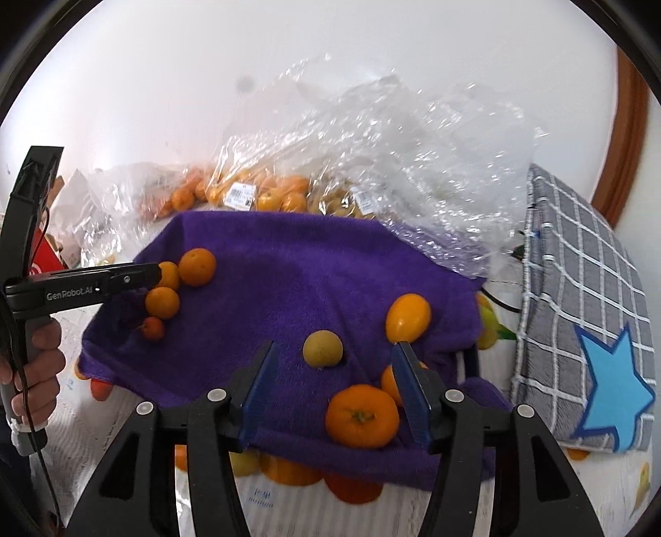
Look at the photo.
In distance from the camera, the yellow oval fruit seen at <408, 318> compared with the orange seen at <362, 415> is farther.
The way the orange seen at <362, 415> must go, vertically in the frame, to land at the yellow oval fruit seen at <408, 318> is up.
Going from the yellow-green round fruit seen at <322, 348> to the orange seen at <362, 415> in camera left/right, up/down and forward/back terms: 23 mm to the right, 25 mm down and 47 mm back.
